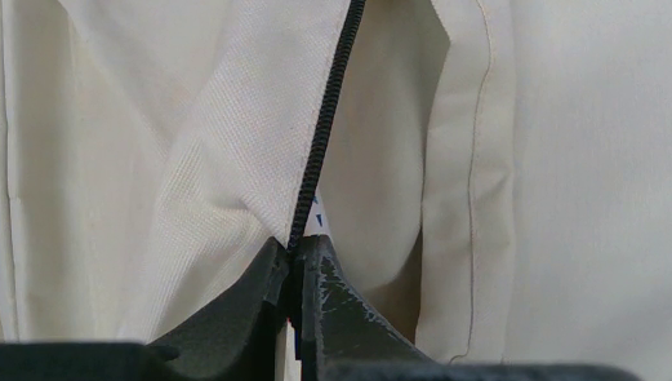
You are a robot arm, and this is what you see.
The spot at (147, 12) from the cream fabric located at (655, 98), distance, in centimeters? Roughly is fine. 21
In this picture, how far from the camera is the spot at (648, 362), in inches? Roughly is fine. 9
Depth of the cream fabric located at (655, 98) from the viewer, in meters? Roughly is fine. 0.22
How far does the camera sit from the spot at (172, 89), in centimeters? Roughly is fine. 20
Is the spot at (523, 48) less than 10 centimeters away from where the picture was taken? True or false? False.
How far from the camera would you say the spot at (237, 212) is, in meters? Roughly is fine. 0.14
